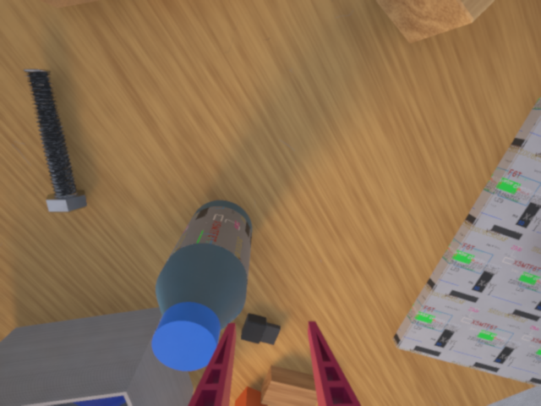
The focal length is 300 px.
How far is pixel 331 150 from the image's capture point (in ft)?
0.791

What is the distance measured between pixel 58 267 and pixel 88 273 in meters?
0.026

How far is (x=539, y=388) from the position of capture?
1.566 m

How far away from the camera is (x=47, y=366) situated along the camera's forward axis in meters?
0.240

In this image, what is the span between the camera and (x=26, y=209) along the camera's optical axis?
25.4cm

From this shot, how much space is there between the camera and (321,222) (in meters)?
0.263

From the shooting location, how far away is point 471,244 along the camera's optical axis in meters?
0.259

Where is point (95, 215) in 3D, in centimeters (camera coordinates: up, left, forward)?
(-1.0, 14.8, 25.7)

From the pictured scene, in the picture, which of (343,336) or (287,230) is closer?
(287,230)

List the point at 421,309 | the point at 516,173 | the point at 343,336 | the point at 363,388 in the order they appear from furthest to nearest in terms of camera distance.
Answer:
the point at 363,388
the point at 343,336
the point at 421,309
the point at 516,173

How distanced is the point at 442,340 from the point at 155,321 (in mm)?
272

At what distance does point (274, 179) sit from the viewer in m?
0.249

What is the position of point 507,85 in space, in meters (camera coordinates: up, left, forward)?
(0.088, -0.177, 0.227)

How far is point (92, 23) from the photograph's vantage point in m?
0.208

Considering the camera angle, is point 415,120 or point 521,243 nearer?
point 415,120

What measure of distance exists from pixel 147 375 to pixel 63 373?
6.2cm
